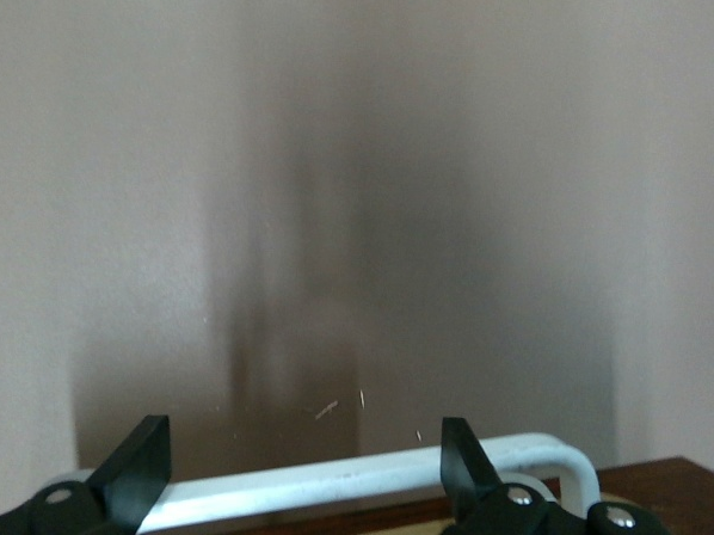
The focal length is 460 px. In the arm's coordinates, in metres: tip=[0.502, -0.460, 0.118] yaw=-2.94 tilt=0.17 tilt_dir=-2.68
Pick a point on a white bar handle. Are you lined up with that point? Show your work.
White bar handle: pixel (344, 477)
Spot straight below the gripper: (286, 343)
Offset right in the picture ≈ 0.011 m
Offset up in the picture ≈ -0.012 m
Picture right, in the arm's axes = (cos(yaw), sin(yaw)) = (cos(-2.94), sin(-2.94)) = (-0.980, -0.200)
Picture up, in the arm's axes = (-sin(yaw), cos(yaw)) = (0.200, -0.980)
Move = offset right × picture right + offset up × picture up = 0.011 × (-0.980, -0.200) + (-0.012) × (0.200, -0.980) = (-0.013, 0.010) m
Goal = tip + move = (0.502, -0.460) + (-0.013, 0.010) = (0.489, -0.450) m
Distance to move = √((-0.013)² + 0.010²) = 0.016 m
Lined up (within 0.02 m)? 0.016 < 0.02, so yes
